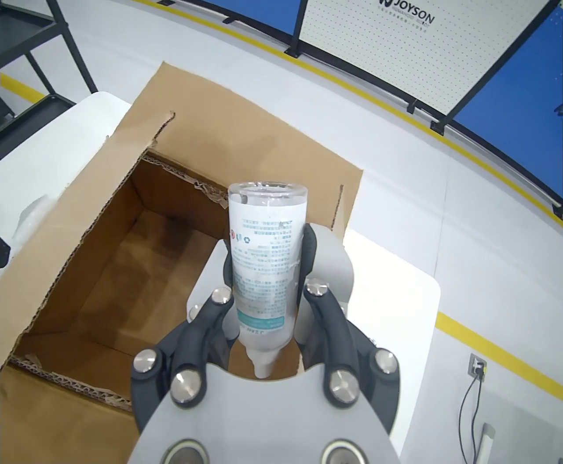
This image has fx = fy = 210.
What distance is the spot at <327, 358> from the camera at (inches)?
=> 2.6 in
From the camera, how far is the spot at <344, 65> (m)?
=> 1.819 m
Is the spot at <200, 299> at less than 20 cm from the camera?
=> Yes
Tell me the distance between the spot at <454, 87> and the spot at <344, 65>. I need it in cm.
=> 92.7 cm
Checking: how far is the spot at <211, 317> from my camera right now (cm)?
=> 7.7 cm
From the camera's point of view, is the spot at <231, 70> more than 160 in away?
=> No
